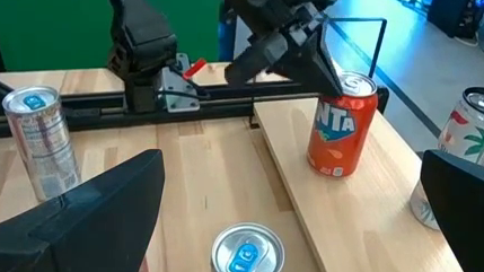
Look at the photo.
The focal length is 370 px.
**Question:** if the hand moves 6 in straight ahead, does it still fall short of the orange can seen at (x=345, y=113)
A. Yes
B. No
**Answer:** A. Yes

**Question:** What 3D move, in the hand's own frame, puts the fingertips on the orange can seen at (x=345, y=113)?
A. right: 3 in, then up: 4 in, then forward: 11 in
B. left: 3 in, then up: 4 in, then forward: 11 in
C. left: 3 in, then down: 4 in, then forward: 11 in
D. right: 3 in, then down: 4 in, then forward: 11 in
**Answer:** D. right: 3 in, then down: 4 in, then forward: 11 in

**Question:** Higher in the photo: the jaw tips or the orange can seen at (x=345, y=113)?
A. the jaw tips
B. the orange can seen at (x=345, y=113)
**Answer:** B. the orange can seen at (x=345, y=113)

